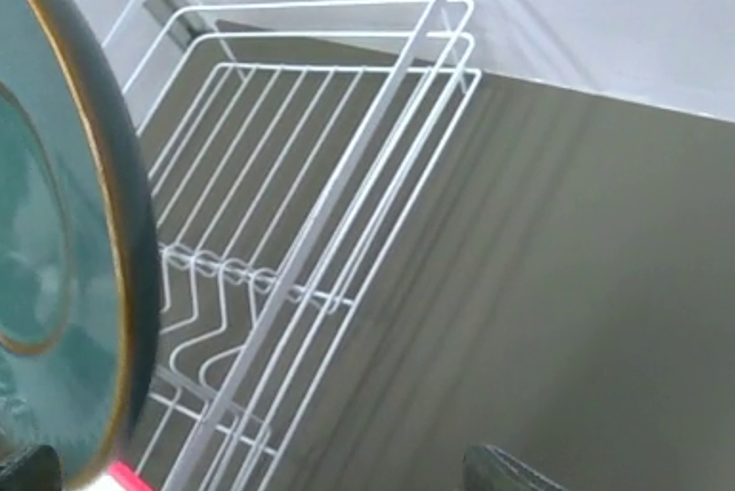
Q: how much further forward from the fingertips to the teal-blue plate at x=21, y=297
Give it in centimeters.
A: 5.4 cm
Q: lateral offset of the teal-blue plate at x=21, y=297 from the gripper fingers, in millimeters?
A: 61 mm to the left
